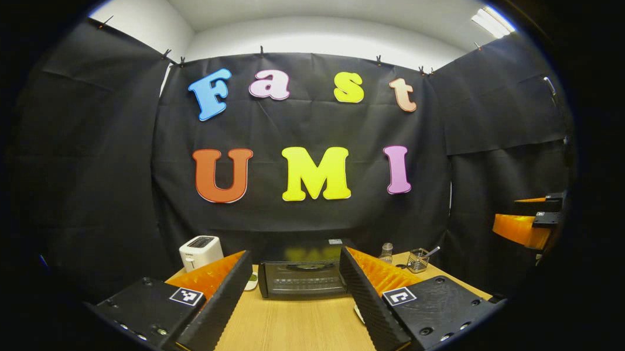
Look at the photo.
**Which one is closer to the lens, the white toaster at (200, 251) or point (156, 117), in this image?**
The white toaster at (200, 251).

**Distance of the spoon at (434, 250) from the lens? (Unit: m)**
0.576 m.

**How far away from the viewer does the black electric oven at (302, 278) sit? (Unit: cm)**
51.4 cm.

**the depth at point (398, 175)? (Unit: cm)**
93.3 cm.

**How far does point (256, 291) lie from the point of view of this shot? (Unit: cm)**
53.3 cm.

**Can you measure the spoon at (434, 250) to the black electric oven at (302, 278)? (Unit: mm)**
526 mm.

